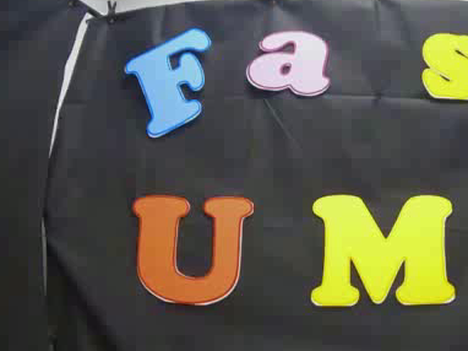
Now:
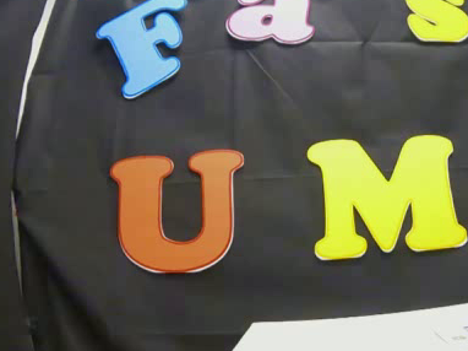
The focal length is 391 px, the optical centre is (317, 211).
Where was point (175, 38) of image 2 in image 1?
[198, 80]
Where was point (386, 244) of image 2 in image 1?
[377, 296]
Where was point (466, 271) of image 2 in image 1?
[452, 324]
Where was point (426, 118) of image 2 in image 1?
[430, 177]
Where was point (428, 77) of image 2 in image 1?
[436, 136]
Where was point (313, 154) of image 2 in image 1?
[318, 207]
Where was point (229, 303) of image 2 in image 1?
[233, 335]
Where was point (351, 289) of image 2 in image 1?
[343, 331]
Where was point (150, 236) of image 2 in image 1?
[165, 269]
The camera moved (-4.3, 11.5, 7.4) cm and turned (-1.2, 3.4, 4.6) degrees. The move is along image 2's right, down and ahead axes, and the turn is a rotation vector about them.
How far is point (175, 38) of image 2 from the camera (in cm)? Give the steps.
Same point in image 1: (198, 80)
Lens distortion: too large to triangulate
Depth by eye ≈ 87.4 cm
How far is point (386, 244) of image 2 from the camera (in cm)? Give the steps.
Same point in image 1: (377, 296)
Lens distortion: too large to triangulate
Depth by eye ≈ 82.8 cm
